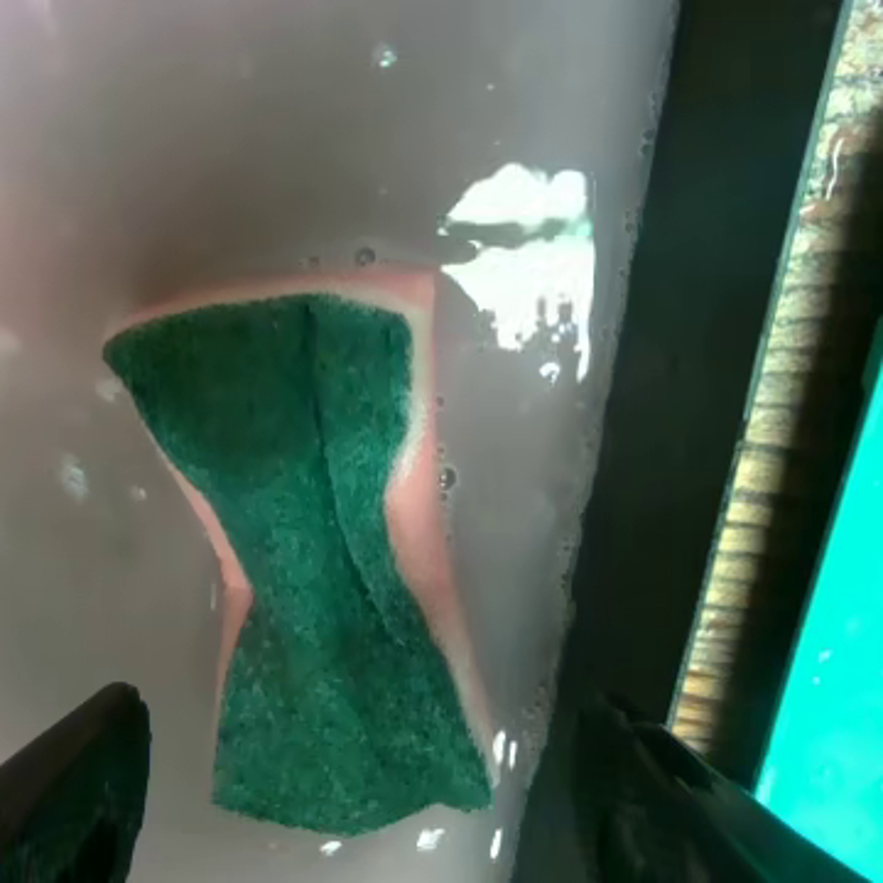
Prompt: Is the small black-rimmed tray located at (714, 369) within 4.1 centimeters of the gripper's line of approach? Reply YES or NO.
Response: NO

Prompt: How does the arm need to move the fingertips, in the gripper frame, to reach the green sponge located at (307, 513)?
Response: Shift 0.6 centimeters to the left, 1.3 centimeters up and 2.7 centimeters forward.

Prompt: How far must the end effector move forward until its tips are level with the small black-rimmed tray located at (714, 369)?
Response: 3.2 centimeters along the approach axis.

